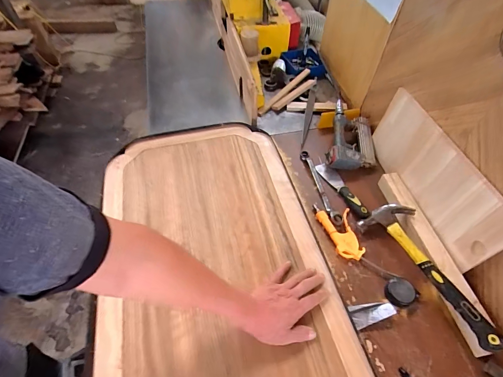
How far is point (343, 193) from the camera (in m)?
0.76
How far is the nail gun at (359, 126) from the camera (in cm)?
85.9
